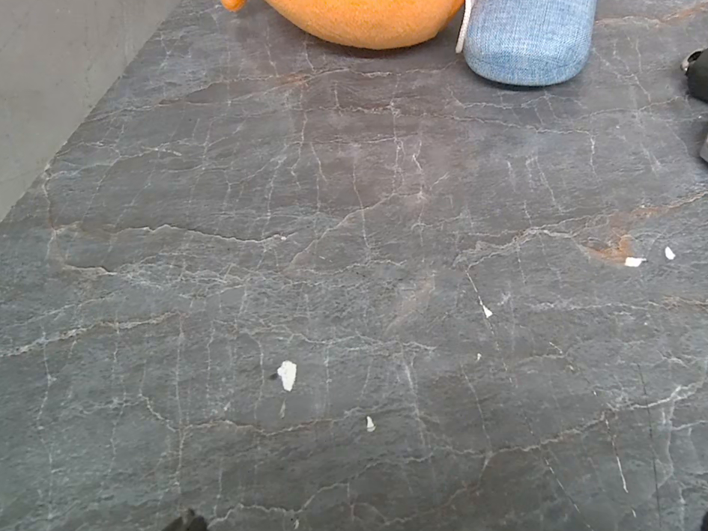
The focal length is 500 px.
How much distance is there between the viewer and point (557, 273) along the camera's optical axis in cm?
17.5

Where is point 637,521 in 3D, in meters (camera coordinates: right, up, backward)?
(0.078, -0.067, -0.126)

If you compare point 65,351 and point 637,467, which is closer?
point 637,467

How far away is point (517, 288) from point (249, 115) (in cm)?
16.1

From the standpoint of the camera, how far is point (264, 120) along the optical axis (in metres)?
0.262

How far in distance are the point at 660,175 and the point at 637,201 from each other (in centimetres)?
1.8

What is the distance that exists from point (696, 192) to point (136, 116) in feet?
0.885

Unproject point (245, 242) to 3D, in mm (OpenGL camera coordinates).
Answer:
(-41, 9, -218)

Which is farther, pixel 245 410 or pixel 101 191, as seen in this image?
pixel 101 191

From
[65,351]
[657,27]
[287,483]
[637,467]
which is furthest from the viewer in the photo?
[657,27]

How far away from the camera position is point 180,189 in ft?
0.803

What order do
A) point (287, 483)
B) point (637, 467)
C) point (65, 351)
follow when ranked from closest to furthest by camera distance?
point (637, 467) < point (287, 483) < point (65, 351)

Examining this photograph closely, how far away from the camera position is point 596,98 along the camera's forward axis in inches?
8.79

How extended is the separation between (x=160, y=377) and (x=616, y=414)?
0.152 meters

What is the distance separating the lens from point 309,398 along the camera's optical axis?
0.564 feet

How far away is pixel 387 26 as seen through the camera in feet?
0.760

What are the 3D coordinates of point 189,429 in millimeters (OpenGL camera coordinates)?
(-50, -49, -176)

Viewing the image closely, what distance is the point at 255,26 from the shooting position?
1.038ft

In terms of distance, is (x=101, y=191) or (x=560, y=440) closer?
(x=560, y=440)

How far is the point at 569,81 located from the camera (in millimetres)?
233

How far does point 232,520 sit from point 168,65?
0.241 meters

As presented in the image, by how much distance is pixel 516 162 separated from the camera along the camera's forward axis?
0.211 metres

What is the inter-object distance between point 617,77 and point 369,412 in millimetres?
192
